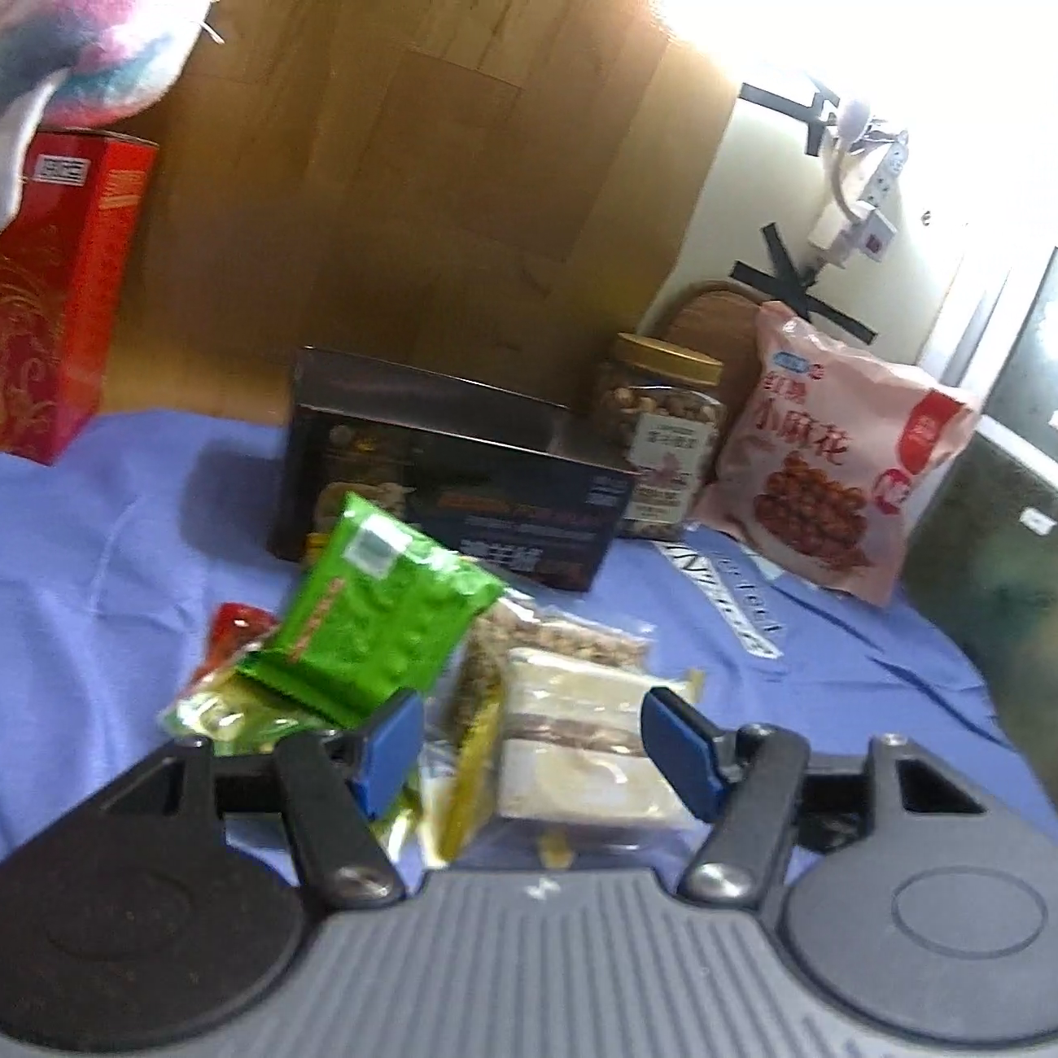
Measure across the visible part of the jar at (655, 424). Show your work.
Physical size ~ 15.6 cm
Endpoints: (639, 536), (668, 343)
Apparent size = sqrt((668 - 639)**2 + (536 - 343)**2) = 195 px
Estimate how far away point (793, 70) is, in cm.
38.7
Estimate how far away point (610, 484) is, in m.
0.350
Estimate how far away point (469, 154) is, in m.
0.365
